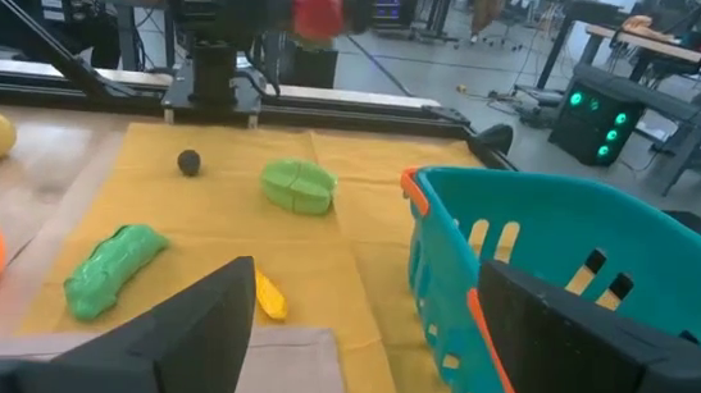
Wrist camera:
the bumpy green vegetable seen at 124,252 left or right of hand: left
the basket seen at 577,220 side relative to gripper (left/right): right
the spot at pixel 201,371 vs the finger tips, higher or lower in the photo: lower
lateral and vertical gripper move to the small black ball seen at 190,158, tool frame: left 0.148 m, down 0.036 m
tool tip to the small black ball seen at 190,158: 0.352 m
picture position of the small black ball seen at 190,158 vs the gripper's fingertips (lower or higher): higher
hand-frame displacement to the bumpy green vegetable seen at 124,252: left 0.148 m, down 0.067 m, forward 0.161 m
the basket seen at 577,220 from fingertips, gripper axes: right 0.179 m, down 0.057 m, forward 0.198 m
